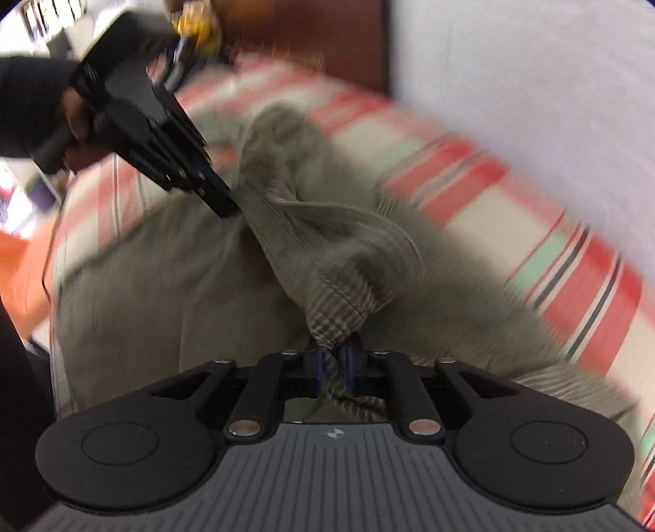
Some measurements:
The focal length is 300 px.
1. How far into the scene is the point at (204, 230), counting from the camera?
286 mm.
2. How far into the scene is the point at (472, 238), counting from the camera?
232 mm.
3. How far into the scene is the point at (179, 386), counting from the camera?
72 mm.
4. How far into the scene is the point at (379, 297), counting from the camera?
167 mm.
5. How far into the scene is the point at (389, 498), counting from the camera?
40 mm.
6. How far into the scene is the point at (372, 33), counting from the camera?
322 mm.
